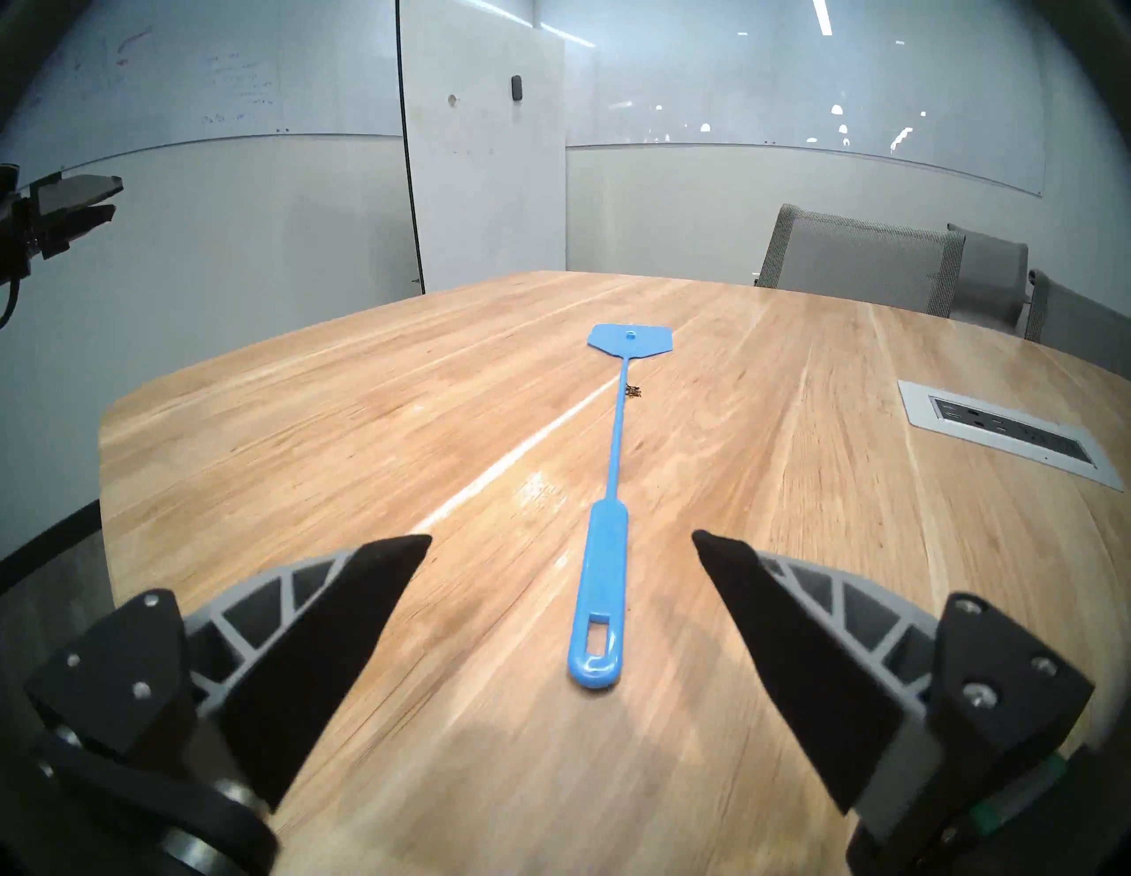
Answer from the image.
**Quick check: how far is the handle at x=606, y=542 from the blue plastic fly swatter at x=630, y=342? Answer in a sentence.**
Measured point to point, the handle at x=606, y=542 and the blue plastic fly swatter at x=630, y=342 are 35.1 cm apart.

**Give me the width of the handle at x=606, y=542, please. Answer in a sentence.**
The estimated width of the handle at x=606, y=542 is 2.1 cm.

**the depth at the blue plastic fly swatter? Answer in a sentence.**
The camera's distance to the blue plastic fly swatter comes out to 52.8 cm.

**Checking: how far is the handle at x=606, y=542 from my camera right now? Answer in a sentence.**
The range from the camera to the handle at x=606, y=542 is 22.6 cm.

